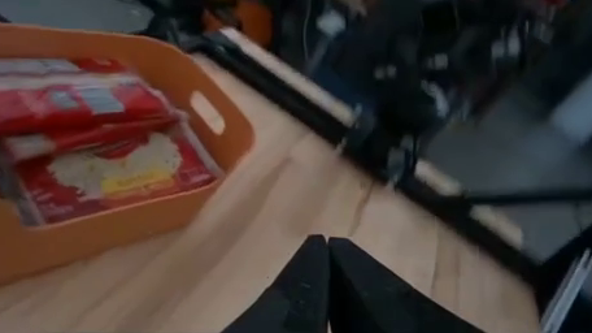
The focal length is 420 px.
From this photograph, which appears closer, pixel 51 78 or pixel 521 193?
pixel 51 78

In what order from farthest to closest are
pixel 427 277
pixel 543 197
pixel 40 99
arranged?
1. pixel 543 197
2. pixel 427 277
3. pixel 40 99

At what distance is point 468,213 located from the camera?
2.525 feet

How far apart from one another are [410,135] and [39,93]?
1.840 ft

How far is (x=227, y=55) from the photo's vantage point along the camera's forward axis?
77.9 cm

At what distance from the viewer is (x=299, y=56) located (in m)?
3.037

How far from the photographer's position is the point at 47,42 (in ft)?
1.238

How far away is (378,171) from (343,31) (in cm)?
184.8

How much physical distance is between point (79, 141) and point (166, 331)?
6.60 inches

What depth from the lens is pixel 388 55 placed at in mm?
558

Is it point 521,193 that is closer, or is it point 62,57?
point 62,57

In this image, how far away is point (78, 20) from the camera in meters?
2.386

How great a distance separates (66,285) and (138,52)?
247 millimetres

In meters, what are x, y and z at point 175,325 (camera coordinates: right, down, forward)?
(-0.101, 0.135, 0.348)

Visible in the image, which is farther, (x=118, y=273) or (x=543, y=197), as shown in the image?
(x=543, y=197)

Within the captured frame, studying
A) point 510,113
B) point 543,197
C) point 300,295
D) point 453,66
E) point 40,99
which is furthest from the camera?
point 510,113

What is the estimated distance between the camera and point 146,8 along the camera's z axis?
115.91 inches

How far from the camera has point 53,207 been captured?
29.5 centimetres

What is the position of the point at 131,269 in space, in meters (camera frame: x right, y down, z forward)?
(-0.145, 0.091, 0.366)

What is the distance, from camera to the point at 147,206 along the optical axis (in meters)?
0.341

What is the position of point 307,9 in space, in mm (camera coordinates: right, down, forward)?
(77, -1102, 3011)

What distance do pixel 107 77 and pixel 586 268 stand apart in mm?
732

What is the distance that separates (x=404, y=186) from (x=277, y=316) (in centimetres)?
70.4
